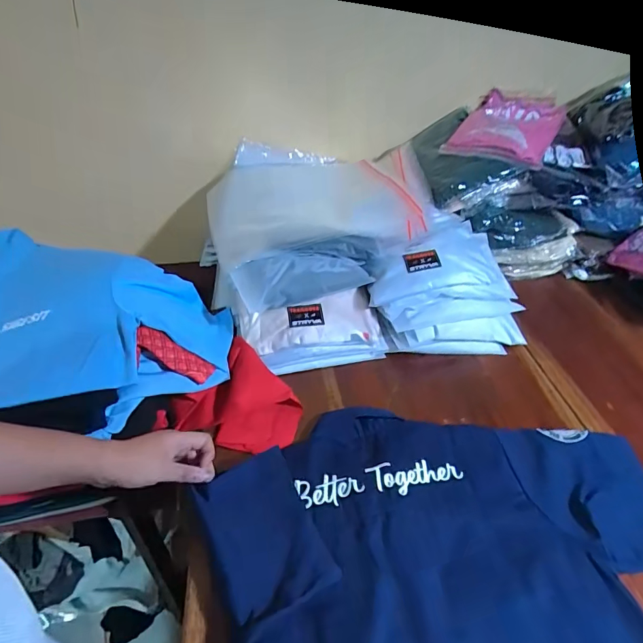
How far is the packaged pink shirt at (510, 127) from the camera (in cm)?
88.8
